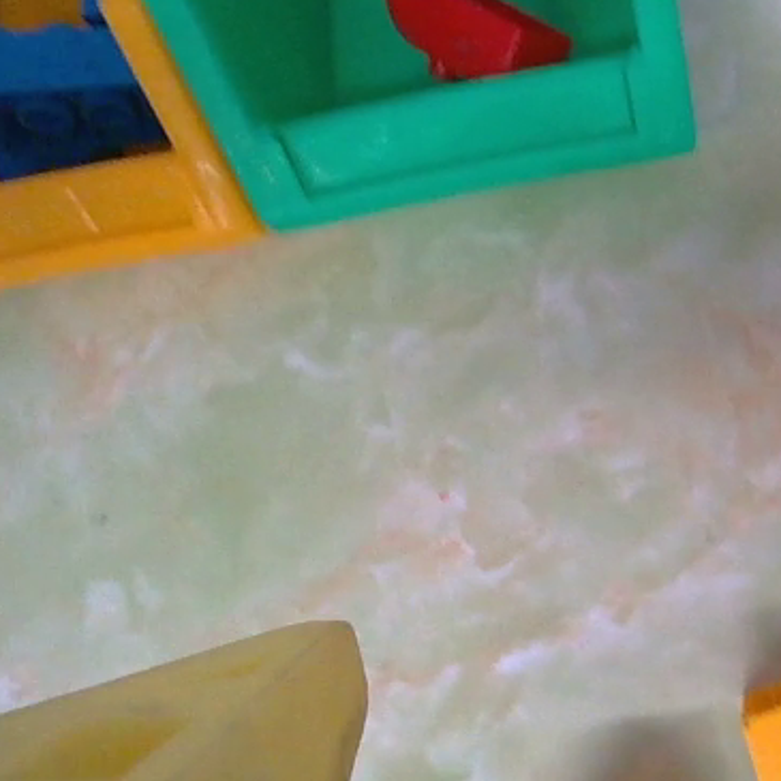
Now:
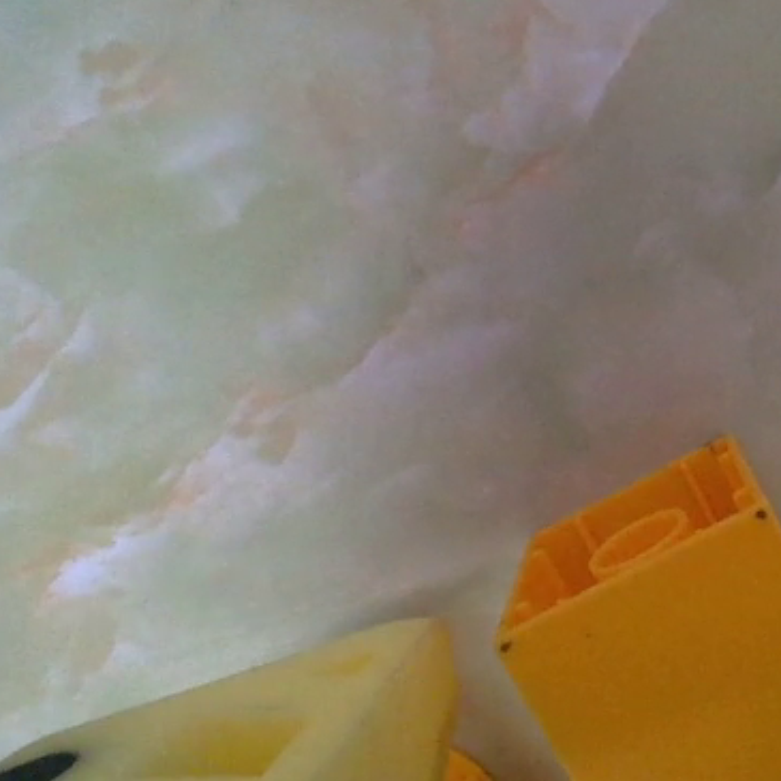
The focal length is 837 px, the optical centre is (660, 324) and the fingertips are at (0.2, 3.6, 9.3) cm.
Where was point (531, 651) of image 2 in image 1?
[757, 730]
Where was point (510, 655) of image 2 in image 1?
[748, 729]
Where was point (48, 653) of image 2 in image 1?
[483, 703]
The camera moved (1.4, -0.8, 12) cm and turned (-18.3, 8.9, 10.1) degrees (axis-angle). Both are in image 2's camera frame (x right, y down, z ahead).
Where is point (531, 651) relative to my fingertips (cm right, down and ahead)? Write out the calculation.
Match in image 1: (757, 730)
Lens distortion: small
Corrected for the turn = (757, 730) rotated by (18.3, -8.9, -10.1) degrees = (664, 424)
Disparity in y = 424 - 651 = -227 px
Pixels from centre = 424 - 324 = 100 px
Depth = (focal length * move down - pixels from centre * move ahead) / disparity = (837 * (-0.8) - 100 * 12) / (-227) = (-669.6 - 1200) / (-227) = -1869.6 / (-227) = 8.2 cm
Right of the camera = (x - centre x) * depth / focal length = (531 - 660) * 8.2 / 837 = -1.3 cm
Down from the camera = (y - centre y) * depth / focal length = (651 - 324) * 8.2 / 837 = 3.2 cm
Offset = (right, down, depth) - fingertips = (-1.3, 3.2, 8.2) - (0.2, 3.6, 9.3) = (-1.5, -0.4, -1.1) cm
Between the fingers? yes
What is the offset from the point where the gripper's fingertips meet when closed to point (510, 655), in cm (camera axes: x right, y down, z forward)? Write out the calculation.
Match in image 1: (748, 729)
Lens distortion: small
Corrected for the turn = (748, 729) rotated by (18.3, -8.9, -10.1) degrees = (656, 425)
Disparity in y = 425 - 655 = -230 px
Pixels from centre = 425 - 324 = 101 px
Depth = (focal length * move down - pixels from centre * move ahead) / disparity = (837 * (-0.8) - 101 * 12) / (-230) = (-669.6 - 1212) / (-230) = -1881.6 / (-230) = 8.2 cm
Right of the camera = (x - centre x) * depth / focal length = (510 - 660) * 8.2 / 837 = -1.5 cm
Down from the camera = (y - centre y) * depth / focal length = (655 - 324) * 8.2 / 837 = 3.2 cm
Offset = (right, down, depth) - fingertips = (-1.5, 3.2, 8.2) - (0.2, 3.6, 9.3) = (-1.7, -0.4, -1.1) cm
Between the fingers? yes
